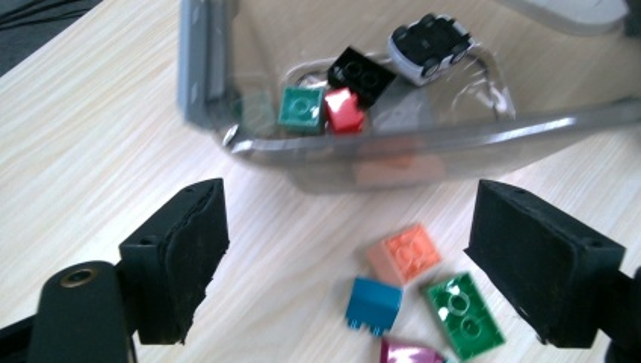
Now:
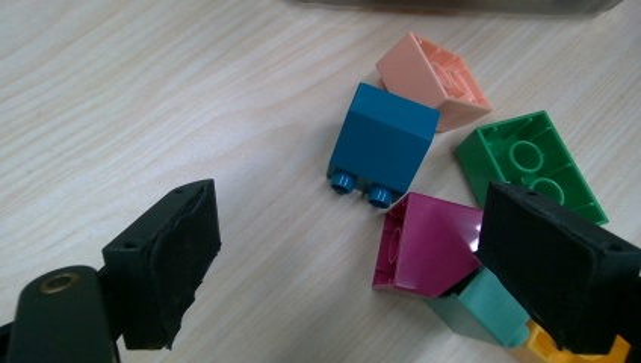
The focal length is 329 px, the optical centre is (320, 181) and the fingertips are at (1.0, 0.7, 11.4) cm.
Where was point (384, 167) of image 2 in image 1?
[376, 319]
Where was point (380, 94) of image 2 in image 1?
[368, 284]
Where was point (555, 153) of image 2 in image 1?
[476, 299]
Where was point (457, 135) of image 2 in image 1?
[421, 279]
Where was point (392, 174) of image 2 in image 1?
[381, 322]
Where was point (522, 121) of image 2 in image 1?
[455, 281]
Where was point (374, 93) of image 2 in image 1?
[365, 283]
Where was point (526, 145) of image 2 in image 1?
[458, 296]
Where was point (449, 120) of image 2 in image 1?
[412, 275]
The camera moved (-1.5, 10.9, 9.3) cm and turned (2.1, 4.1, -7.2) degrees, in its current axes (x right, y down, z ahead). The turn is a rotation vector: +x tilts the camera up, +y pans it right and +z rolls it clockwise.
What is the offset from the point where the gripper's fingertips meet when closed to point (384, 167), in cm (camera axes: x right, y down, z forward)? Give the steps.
Match in image 1: (376, 319)
Lens distortion: small
With the camera's turn undone = (376, 319) rotated by (-2.1, -4.1, 7.2) degrees = (334, 337)
Parallax in y = 337 - 167 = 170 px
Pixels from centre = 337 - 181 = 156 px
Depth = (focal length × move down - pixels from centre × move ahead) / parallax = (329 × 10.9 - 156 × 9.3) / 170 = (3586.1 - 1450.8) / 170 = 2135.3 / 170 = 12.6 cm
Right of the camera = (x - centre x) × depth / focal length = (384 - 320) × 12.6 / 329 = 2.5 cm
Down from the camera = (y - centre y) × depth / focal length = (167 - 181) × 12.6 / 329 = -0.5 cm
Offset = (right, down, depth) - fingertips = (2.5, -0.5, 12.6) - (1.0, 0.7, 11.4) = (1.5, -1.2, 1.2) cm
Is that point where the fingertips would close? no
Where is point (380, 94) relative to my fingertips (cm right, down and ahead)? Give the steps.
Match in image 1: (368, 284)
Lens distortion: small
With the camera's turn undone = (368, 284) rotated by (-2.1, -4.1, 7.2) degrees = (331, 300)
Parallax in y = 300 - 94 = 206 px
Pixels from centre = 300 - 181 = 119 px
Depth = (focal length × move down - pixels from centre × move ahead) / parallax = (329 × 10.9 - 119 × 9.3) / 206 = (3586.1 - 1106.7) / 206 = 2479.4 / 206 = 12.0 cm
Right of the camera = (x - centre x) × depth / focal length = (380 - 320) × 12.0 / 329 = 2.2 cm
Down from the camera = (y - centre y) × depth / focal length = (94 - 181) × 12.0 / 329 = -3.2 cm
Offset = (right, down, depth) - fingertips = (2.2, -3.2, 12.0) - (1.0, 0.7, 11.4) = (1.2, -3.9, 0.6) cm
Is that point where the fingertips would close? no
